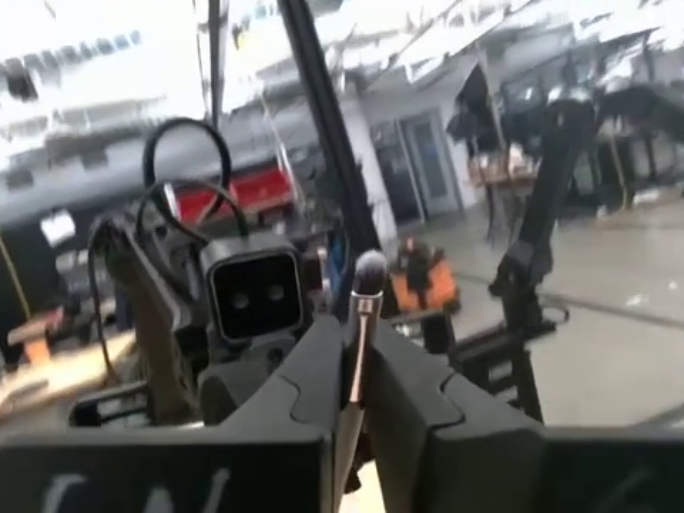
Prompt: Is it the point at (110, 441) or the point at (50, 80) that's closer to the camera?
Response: the point at (110, 441)

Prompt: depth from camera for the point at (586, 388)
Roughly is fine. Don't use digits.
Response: two hundred twenty-four centimetres

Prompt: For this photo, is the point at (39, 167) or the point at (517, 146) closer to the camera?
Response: the point at (39, 167)

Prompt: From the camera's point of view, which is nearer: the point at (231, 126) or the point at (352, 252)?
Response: the point at (352, 252)

